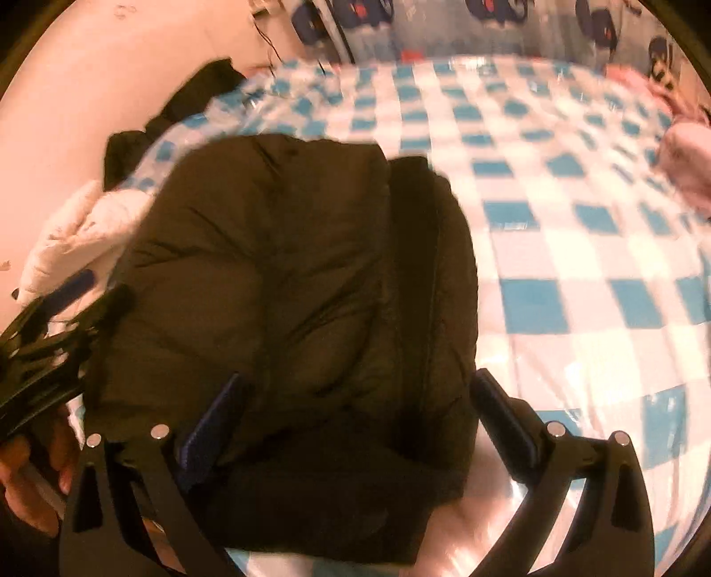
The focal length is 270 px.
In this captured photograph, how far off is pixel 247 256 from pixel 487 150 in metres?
0.418

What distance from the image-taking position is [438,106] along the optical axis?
1.571 feet

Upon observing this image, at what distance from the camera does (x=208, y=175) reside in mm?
171

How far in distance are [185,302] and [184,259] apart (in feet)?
0.104

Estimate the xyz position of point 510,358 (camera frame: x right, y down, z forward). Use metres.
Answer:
(0.118, 0.046, 0.187)

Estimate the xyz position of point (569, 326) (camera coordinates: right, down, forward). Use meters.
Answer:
(0.181, 0.023, 0.184)

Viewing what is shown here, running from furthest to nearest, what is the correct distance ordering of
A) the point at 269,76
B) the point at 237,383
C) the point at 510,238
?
1. the point at 269,76
2. the point at 510,238
3. the point at 237,383

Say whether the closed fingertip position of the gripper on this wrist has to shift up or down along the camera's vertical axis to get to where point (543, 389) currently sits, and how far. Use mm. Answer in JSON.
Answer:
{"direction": "down", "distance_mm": 31}

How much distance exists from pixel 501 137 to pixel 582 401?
0.445 m

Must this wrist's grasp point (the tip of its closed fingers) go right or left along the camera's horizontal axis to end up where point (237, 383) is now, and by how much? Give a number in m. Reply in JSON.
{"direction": "left", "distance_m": 0.045}

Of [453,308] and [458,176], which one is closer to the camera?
[453,308]

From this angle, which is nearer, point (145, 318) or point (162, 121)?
point (145, 318)

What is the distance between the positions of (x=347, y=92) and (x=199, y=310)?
29.78 inches

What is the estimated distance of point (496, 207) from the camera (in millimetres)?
288

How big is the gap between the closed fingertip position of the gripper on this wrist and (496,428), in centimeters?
6.9

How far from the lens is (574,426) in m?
0.139

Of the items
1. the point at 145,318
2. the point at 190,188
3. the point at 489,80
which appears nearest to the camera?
the point at 145,318

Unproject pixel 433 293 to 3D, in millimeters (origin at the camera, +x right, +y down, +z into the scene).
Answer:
(50, -4, 179)

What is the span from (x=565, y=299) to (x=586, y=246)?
0.086 meters

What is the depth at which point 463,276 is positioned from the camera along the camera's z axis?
0.624ft

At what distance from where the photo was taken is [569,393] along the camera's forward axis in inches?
6.07

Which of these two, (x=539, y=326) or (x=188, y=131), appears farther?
(x=188, y=131)

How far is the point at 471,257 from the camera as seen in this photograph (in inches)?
8.12

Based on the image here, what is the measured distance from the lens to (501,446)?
75 mm

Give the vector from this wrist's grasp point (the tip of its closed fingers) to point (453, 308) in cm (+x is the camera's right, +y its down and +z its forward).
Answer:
(6.2, -3.1, 4.6)

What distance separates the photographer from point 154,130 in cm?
49.5

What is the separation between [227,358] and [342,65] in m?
1.078
